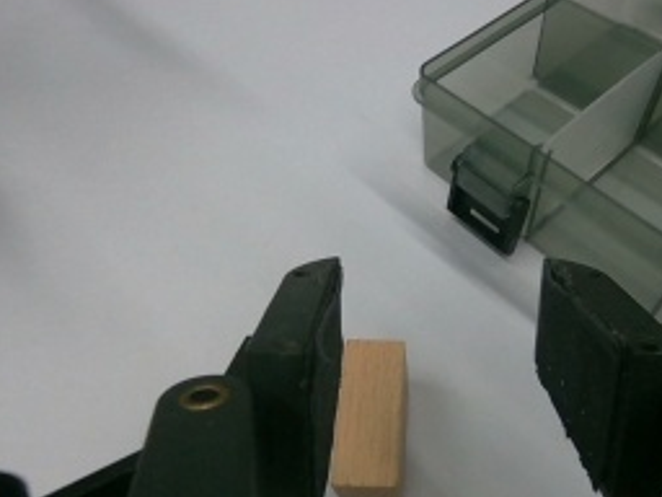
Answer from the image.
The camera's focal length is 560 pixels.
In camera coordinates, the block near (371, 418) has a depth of 0.128 m.
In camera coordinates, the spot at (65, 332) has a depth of 0.184 m.
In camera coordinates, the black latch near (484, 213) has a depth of 0.175 m.
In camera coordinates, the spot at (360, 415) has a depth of 0.129 m.
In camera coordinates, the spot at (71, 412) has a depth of 0.167 m.
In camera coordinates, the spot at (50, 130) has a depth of 0.242 m.
